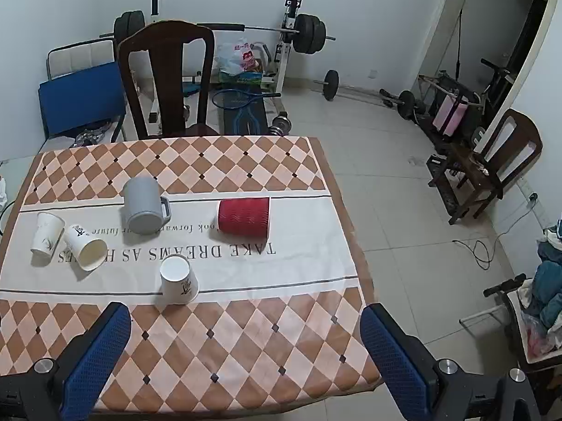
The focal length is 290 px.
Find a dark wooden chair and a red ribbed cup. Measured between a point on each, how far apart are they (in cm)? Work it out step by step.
Dark wooden chair: at (168, 82), depth ≈ 111.6 cm
Red ribbed cup: at (243, 215), depth ≈ 56.3 cm
Gap in the image plane ≈ 68.0 cm
Depth gap = 111.6 − 56.3 = 55.3 cm
Straight-line distance = √(gap in the image plane² + depth gap²) = √(68.0² + 55.3²) = 87.6 cm
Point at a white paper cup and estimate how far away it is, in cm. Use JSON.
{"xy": [46, 238], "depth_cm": 50.9}
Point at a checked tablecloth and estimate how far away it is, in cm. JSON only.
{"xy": [201, 341], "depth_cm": 48.0}
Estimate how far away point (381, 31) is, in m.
2.038
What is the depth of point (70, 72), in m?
1.145
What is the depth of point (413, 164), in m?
2.072
